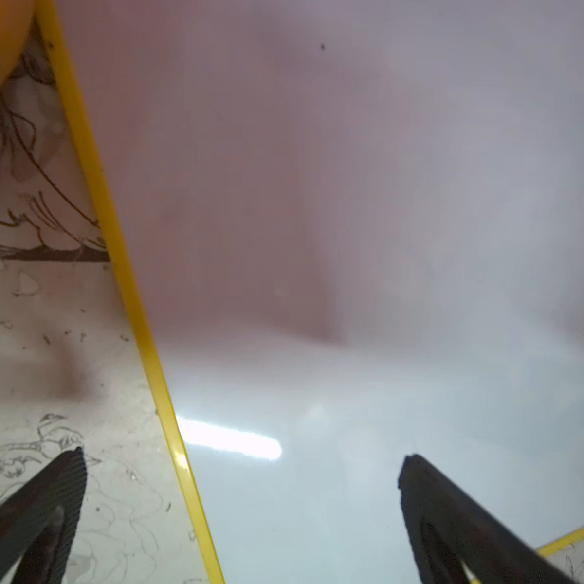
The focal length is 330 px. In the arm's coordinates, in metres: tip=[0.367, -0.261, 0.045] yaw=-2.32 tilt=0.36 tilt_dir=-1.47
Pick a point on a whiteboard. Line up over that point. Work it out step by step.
Whiteboard: at (367, 165)
Spot straight below the gripper: (224, 410)
Offset right in the image ≈ 0.052 m
Offset up in the image ≈ 0.084 m
Image right, in the arm's axes = (cos(yaw), sin(yaw)) = (cos(-2.32), sin(-2.32)) = (-0.681, -0.732)
Image up, in the arm's axes = (-sin(yaw), cos(yaw)) = (0.732, -0.681)
Move = offset right × image right + offset up × image up = 0.052 × (-0.681, -0.732) + 0.084 × (0.732, -0.681) = (0.026, -0.095) m
New position = tip + move = (0.367, -0.261) + (0.026, -0.095) = (0.393, -0.356) m
Distance to move = √(0.026² + (-0.095)²) = 0.098 m
Already lined up (within 0.02 m)? 0.098 ≥ 0.02, so no
